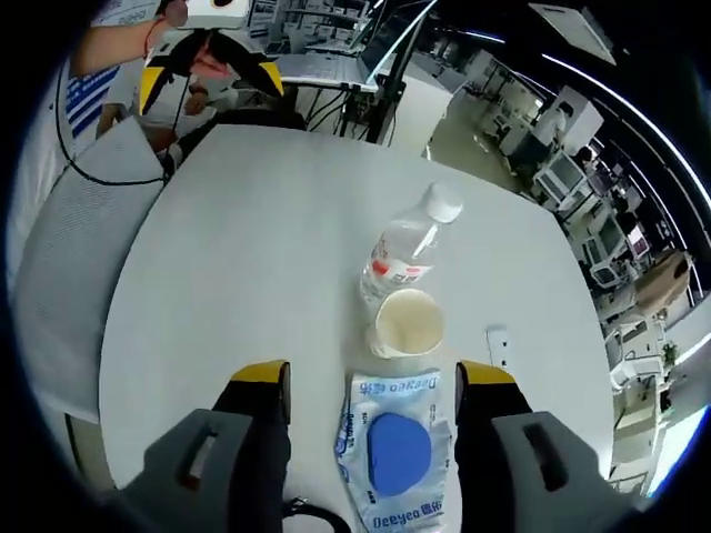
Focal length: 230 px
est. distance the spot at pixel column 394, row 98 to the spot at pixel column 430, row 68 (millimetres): 2986
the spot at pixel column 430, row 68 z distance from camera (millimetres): 2361
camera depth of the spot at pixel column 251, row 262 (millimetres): 275
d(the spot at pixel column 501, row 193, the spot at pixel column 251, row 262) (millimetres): 684
